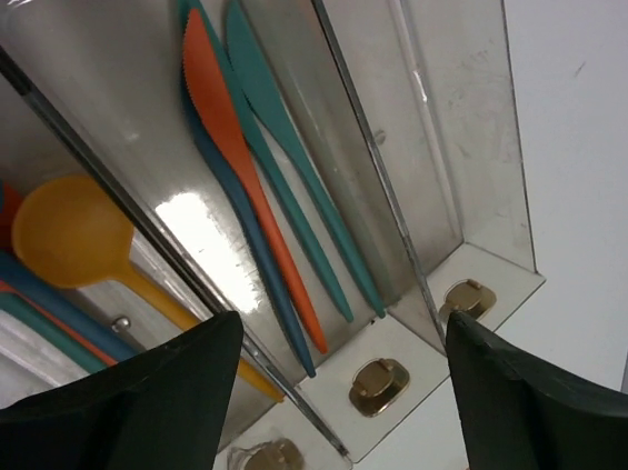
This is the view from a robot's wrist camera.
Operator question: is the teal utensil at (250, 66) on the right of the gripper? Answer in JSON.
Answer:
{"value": false}
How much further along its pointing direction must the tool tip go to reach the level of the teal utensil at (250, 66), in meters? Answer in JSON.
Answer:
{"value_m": 0.093}
